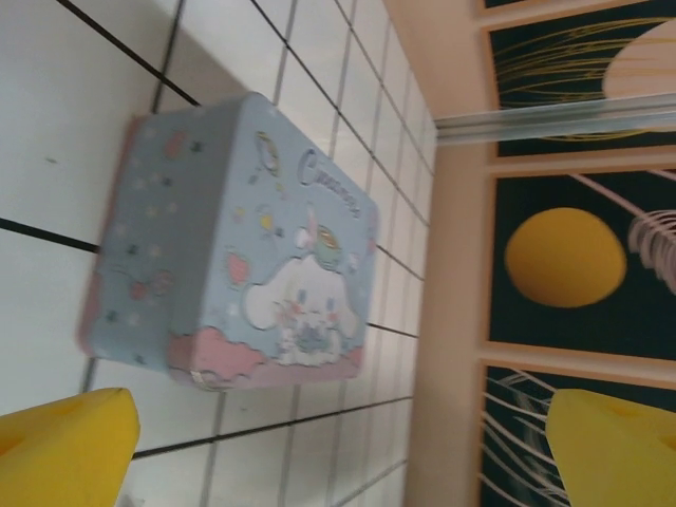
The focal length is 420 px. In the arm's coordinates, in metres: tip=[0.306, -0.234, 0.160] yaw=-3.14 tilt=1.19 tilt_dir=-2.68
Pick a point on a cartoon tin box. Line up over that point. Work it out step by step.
Cartoon tin box: pixel (233, 275)
Where the gripper would land: left of the picture
Error right in the picture ≈ 0.055 m
Error up in the picture ≈ 0.024 m
Picture right, in the arm's axes = (cos(yaw), sin(yaw)) = (cos(-3.14), sin(-3.14)) = (-1.000, -0.002)
Picture up, in the arm's axes = (-sin(yaw), cos(yaw)) = (0.002, -1.000)
Move = error right × picture right + error up × picture up = 0.055 × (-1.000, -0.002) + 0.024 × (0.002, -1.000) = (-0.055, -0.024) m
Target = tip + move = (0.306, -0.234) + (-0.055, -0.024) = (0.251, -0.258) m
Length of the move = √((-0.055)² + (-0.024)²) = 0.060 m
Already lined up (within 0.02 m)? 0.060 ≥ 0.02, so no
